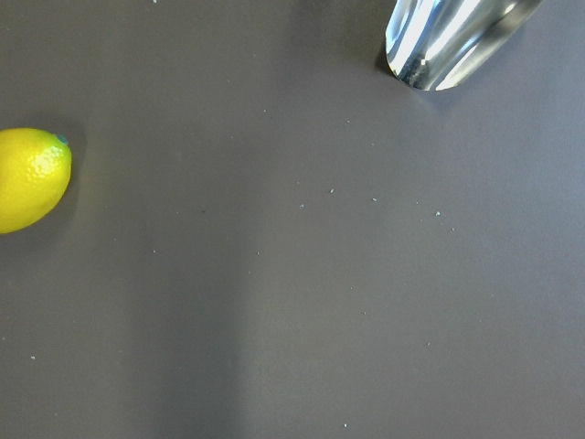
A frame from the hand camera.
The camera is separated from the point at (324, 170) by thirty-four centimetres.
The estimated depth of the point at (505, 183) from the camera is thirty-four centimetres.
The camera is separated from the point at (35, 20) by thirty-three centimetres.
The 3D distance between the point at (35, 20) and the point at (90, 146) comes to eleven centimetres.
From the point at (505, 183) to the point at (235, 186) it is twenty-two centimetres.
